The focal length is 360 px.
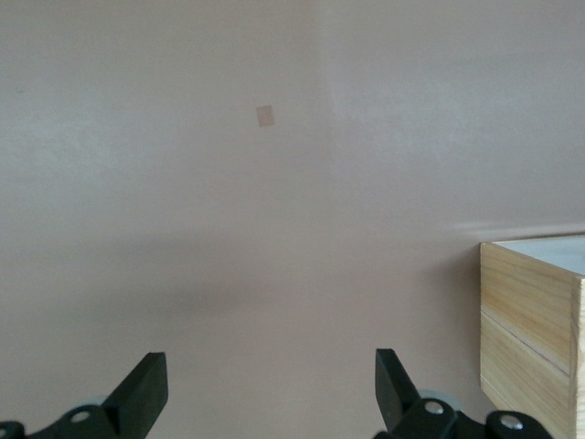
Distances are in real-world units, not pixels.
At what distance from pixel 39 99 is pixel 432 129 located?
0.604m

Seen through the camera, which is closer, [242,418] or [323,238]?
[323,238]

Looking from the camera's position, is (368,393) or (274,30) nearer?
(274,30)

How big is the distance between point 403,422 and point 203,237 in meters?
0.502

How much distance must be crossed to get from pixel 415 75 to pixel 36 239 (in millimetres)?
653

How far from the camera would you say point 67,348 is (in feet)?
1.976

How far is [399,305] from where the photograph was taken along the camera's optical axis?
587mm

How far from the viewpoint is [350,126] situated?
54.2 centimetres

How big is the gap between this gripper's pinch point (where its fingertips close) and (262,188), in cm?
41.2

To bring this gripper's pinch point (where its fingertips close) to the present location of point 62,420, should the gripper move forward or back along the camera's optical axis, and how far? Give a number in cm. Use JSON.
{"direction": "back", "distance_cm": 6.3}

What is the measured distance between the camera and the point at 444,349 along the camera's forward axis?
23.56 inches

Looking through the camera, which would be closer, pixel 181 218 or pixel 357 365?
pixel 181 218

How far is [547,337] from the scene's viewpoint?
1.384 ft

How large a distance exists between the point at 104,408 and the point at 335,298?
49.2 cm

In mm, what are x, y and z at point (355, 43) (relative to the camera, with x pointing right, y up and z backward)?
(89, 267, -523)

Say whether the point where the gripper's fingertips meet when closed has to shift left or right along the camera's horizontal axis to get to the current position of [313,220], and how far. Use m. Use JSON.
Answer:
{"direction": "right", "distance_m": 0.038}

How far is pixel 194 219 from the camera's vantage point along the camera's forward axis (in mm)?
565

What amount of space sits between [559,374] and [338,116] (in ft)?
1.430

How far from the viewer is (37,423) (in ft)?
2.043

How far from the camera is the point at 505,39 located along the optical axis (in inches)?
20.56

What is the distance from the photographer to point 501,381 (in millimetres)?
533

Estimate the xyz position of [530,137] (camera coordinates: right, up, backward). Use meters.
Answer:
(0.365, 0.133, -0.544)

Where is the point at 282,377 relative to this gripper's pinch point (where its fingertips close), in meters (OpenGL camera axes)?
(-0.011, -0.203, -0.444)

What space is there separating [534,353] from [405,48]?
457 mm

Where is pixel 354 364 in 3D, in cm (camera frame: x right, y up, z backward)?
(10.1, -24.1, -60.3)
